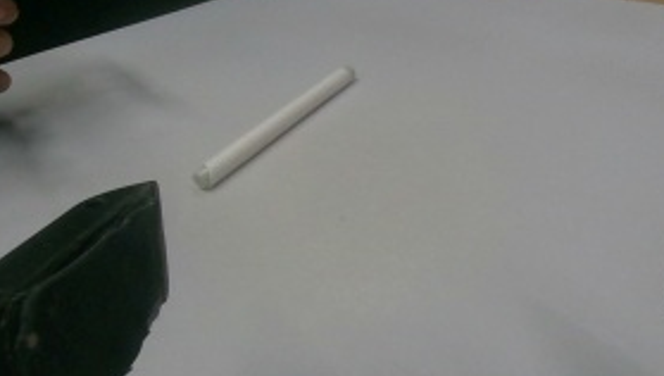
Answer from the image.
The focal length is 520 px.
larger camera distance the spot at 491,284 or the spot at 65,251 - The spot at 491,284.
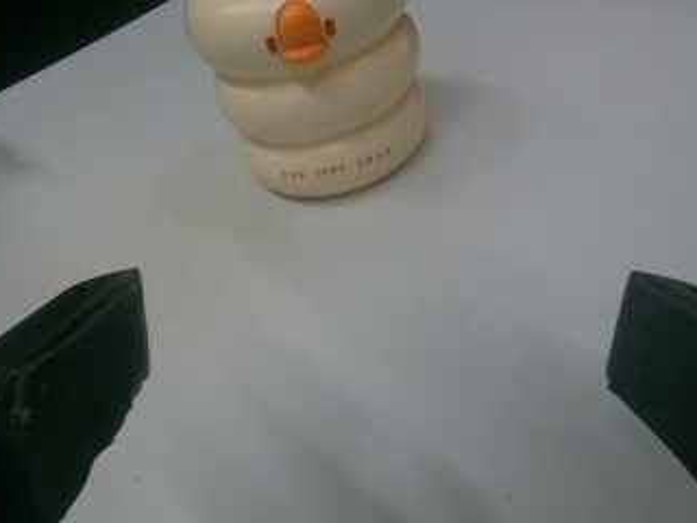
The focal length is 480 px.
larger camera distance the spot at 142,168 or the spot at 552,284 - The spot at 142,168.
